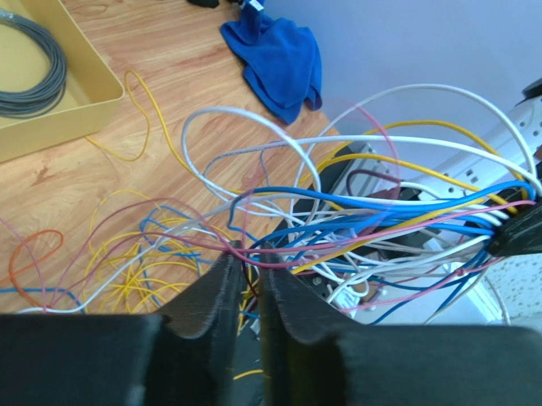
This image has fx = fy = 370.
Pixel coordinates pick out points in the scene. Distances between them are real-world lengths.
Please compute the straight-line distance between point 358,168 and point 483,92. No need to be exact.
Around 0.24 metres.
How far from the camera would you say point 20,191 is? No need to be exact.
Around 0.30 metres.
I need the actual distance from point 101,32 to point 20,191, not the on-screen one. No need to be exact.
Around 0.24 metres.
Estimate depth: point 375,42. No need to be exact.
Around 0.66 metres.
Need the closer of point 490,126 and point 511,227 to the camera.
Point 511,227.
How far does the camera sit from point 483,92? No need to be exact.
Around 0.63 metres.
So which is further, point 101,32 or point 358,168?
Point 358,168.
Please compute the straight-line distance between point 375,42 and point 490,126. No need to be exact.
Around 0.25 metres.
